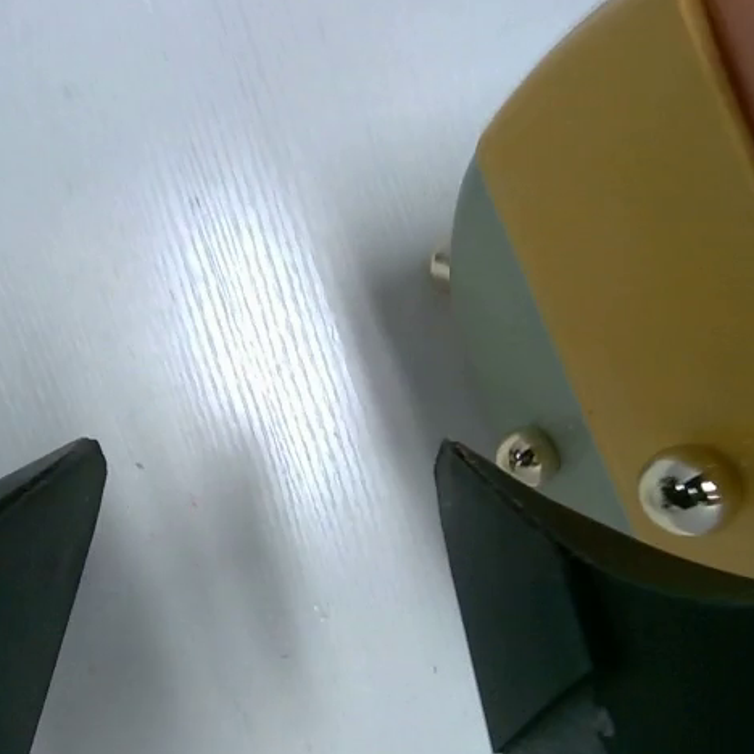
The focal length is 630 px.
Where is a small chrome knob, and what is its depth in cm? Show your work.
Location: (690, 488)
Endpoints: (656, 457), (722, 523)
Size in pixels = √((722 - 656)² + (523 - 457)²) = 93 px
Actual size ≈ 2.1 cm
Depth = focal length × actual size / size in pixels = 630 × 2.1 / 93 = 14.2 cm
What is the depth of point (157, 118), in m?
0.271
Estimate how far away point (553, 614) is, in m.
0.086
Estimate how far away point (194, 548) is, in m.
0.264
